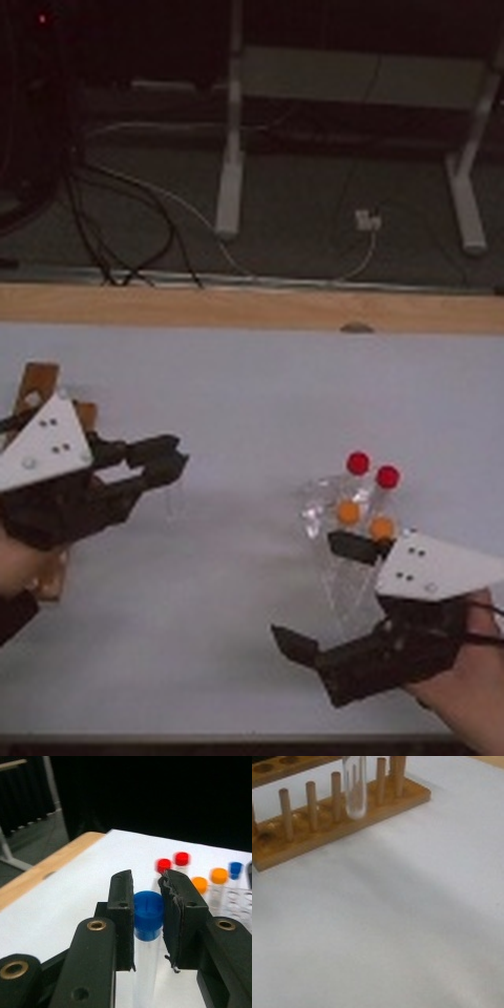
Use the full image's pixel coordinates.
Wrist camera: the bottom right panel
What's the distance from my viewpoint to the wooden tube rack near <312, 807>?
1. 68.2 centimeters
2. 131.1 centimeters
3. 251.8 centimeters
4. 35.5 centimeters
4
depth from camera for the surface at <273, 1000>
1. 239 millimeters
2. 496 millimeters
1
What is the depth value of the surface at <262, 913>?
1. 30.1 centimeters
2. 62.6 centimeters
1
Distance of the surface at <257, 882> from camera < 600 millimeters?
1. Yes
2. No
1
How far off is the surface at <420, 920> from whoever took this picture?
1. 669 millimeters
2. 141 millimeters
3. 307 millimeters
3
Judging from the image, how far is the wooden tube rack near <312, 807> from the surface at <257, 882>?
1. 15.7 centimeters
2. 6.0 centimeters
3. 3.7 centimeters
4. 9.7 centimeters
4
